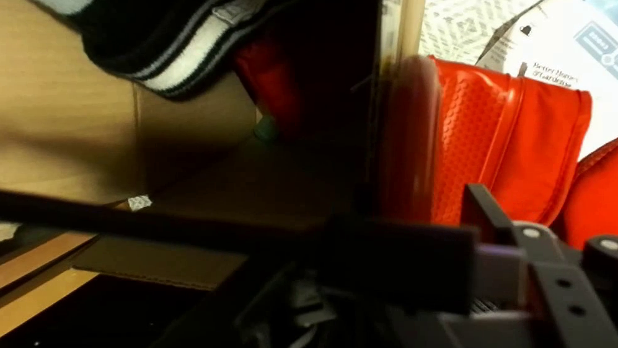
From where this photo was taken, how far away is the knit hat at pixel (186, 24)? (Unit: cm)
24.5 cm
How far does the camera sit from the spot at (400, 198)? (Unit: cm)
14.3 cm
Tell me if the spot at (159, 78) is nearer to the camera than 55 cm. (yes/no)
yes
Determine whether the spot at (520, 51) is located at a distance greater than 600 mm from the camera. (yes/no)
no
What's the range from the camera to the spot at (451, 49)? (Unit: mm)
398 mm
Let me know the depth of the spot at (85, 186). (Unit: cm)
28.2 cm
